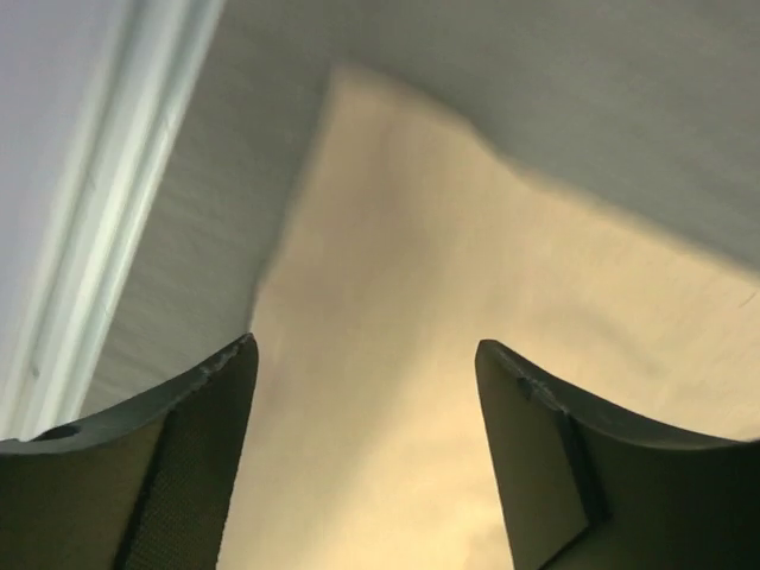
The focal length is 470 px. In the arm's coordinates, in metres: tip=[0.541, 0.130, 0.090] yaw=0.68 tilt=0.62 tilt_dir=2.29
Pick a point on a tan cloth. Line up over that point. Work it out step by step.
Tan cloth: at (420, 252)
Going straight down, the gripper lands at: (375, 288)
Offset right in the image ≈ 0.020 m
Offset up in the image ≈ 0.017 m
Image right, in the arm's axes = (cos(yaw), sin(yaw)) = (cos(0.68), sin(0.68)) = (0.778, 0.629)
Image up, in the arm's axes = (-sin(yaw), cos(yaw)) = (-0.629, 0.778)
Move = offset right * image right + offset up * image up = 0.020 * (0.778, 0.629) + 0.017 * (-0.629, 0.778) = (0.005, 0.026) m
Goal = tip + move = (0.541, 0.130) + (0.005, 0.026) = (0.546, 0.156) m
Distance to move = sqrt(0.005^2 + 0.026^2) = 0.026 m
Already lined up (within 0.02 m)? 0.026 >= 0.02, so no
